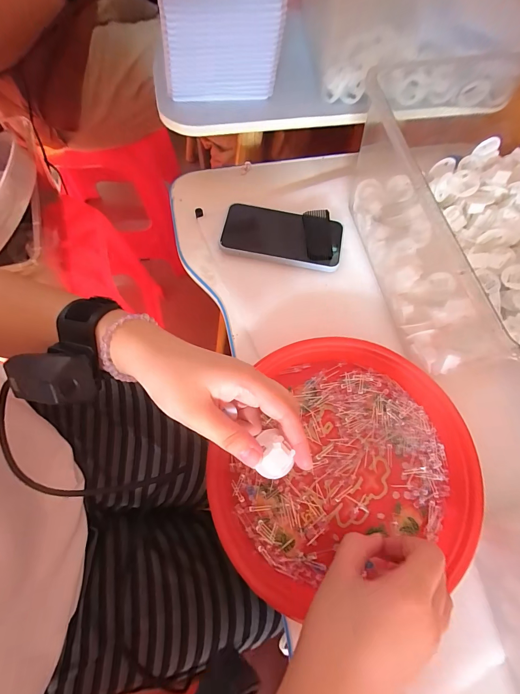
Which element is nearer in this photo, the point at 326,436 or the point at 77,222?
the point at 326,436

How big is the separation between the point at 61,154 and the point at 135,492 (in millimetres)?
747

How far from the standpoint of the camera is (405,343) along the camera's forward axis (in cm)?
33.6

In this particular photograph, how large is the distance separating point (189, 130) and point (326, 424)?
1.260ft

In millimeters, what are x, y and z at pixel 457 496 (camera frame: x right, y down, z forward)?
(183, 138, 291)

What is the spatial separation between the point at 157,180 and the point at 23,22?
41.8cm

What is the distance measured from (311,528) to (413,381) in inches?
6.78

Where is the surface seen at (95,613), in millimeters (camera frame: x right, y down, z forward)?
(-167, 271, 319)

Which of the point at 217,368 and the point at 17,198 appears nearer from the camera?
the point at 217,368

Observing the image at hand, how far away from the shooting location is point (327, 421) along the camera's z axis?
0.315m

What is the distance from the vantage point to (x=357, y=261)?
39.4cm

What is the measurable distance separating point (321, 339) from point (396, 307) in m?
0.099

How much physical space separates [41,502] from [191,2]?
1.644 ft

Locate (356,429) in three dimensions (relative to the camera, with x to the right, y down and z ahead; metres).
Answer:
(0.096, 0.082, 0.313)

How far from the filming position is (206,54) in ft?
1.151

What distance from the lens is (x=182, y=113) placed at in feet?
1.383

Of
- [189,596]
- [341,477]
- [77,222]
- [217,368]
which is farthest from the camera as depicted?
[77,222]

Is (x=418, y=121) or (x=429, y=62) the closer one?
(x=429, y=62)

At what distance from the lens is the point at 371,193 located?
0.365 meters

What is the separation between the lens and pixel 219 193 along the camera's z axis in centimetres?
41.1

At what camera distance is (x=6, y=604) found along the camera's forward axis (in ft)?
0.811

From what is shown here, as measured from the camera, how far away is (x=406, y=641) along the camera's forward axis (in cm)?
17.8

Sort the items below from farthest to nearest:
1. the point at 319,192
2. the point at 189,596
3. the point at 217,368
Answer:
the point at 319,192 > the point at 189,596 > the point at 217,368
